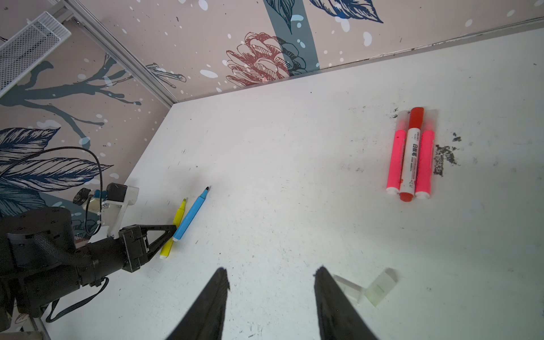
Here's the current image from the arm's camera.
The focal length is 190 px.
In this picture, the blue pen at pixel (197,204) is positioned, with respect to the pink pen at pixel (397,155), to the left.
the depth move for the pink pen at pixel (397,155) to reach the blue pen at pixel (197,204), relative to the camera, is farther
